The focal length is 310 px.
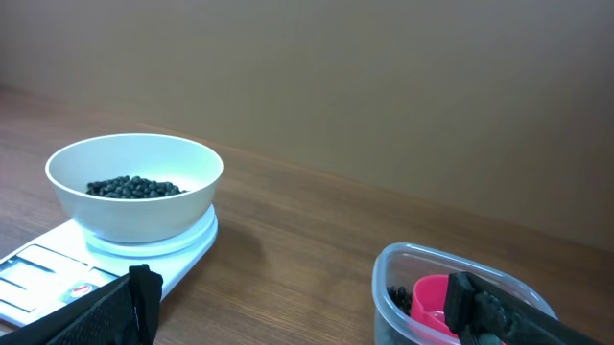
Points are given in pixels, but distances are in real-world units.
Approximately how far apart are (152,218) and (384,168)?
448 mm

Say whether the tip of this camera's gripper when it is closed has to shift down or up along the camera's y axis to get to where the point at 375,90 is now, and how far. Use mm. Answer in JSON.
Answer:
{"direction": "up", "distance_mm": 182}

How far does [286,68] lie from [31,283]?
19.00 inches

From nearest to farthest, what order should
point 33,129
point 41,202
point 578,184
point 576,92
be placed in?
point 41,202, point 576,92, point 578,184, point 33,129

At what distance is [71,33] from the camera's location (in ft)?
2.267

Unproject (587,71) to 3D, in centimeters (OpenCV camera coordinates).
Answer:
(43.2, -15.3, 47.0)

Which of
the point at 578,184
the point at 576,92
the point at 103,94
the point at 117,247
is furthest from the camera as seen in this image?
the point at 103,94

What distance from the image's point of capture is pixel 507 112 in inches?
20.47

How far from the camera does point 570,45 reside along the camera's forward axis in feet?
1.522

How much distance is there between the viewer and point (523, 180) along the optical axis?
55.3 centimetres

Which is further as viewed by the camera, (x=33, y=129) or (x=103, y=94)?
(x=103, y=94)

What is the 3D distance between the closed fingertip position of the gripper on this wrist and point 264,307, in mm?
249

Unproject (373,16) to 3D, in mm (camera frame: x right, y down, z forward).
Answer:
(117, -261, 520)

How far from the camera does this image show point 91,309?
0.224ft

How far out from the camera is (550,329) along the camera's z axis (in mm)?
62

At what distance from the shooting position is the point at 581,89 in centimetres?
48.0

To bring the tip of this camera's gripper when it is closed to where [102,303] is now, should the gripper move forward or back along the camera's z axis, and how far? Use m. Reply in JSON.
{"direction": "back", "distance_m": 0.023}

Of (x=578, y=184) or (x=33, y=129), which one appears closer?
(x=578, y=184)

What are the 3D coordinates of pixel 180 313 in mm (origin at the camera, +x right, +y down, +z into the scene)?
(-117, 135, 294)

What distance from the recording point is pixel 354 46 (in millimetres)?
545

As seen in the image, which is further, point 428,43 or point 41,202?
point 428,43

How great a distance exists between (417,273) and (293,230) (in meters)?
0.181

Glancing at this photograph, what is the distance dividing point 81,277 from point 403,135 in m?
0.519

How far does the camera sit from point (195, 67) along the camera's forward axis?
642 millimetres

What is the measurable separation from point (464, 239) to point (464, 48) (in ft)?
1.022

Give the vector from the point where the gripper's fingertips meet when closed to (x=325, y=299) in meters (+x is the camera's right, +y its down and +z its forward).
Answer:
(0.024, 0.105, 0.246)

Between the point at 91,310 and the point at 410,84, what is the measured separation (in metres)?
0.562
